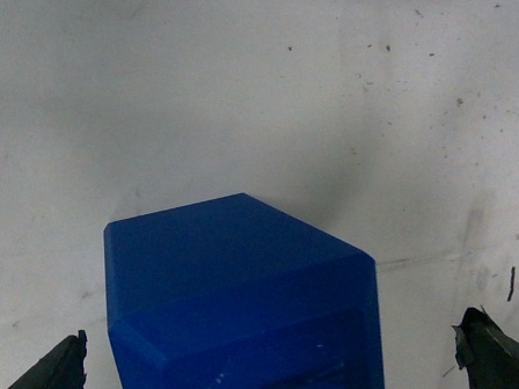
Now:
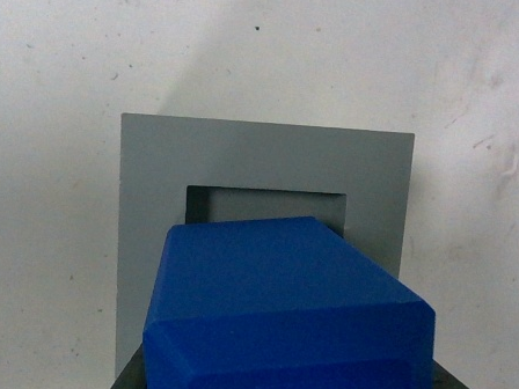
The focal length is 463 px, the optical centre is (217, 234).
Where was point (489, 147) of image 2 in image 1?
out of view
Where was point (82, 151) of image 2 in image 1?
out of view
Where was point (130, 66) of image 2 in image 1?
out of view
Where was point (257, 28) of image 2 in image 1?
out of view
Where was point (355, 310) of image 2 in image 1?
on the gripper
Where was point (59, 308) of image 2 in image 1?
out of view
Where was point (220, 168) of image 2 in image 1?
out of view
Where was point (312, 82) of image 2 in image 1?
out of view
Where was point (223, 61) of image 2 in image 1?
out of view
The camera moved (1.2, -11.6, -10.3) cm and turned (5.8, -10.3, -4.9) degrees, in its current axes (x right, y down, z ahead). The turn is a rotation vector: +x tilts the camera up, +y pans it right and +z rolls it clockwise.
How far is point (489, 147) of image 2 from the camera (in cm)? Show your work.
Match in image 1: out of view, so can't triangulate
Depth by eye ≈ 22.5 cm
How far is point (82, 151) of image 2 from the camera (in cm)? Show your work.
Match in image 1: out of view, so can't triangulate
Depth by eye ≈ 20.7 cm
